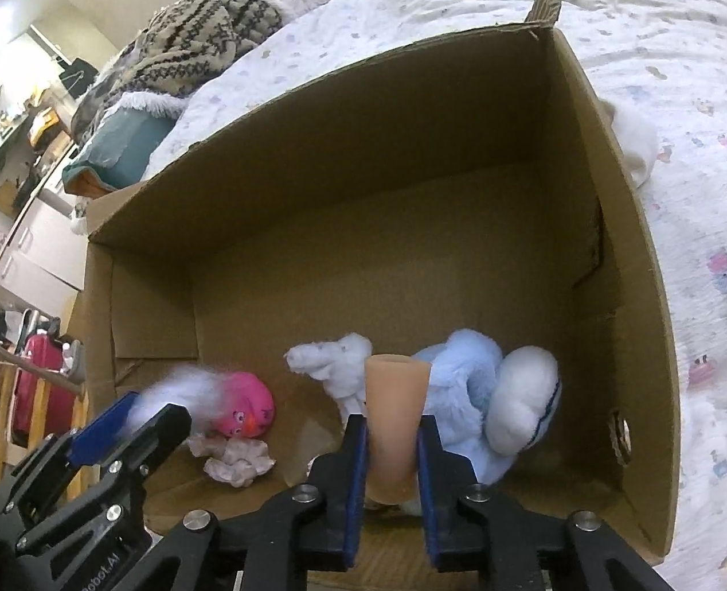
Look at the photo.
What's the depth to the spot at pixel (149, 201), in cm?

I'd estimate 16.9 centimeters.

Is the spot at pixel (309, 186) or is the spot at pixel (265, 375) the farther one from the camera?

The farther one is the spot at pixel (265, 375).

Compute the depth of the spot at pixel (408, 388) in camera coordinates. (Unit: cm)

I'd estimate 10.3 centimeters.

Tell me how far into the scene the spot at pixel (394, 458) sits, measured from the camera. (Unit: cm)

Its depth is about 10.4 centimeters.

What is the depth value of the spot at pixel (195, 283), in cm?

I'd estimate 27.0 centimeters.

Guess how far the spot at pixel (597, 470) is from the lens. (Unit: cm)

Estimated at 12.4 centimeters.

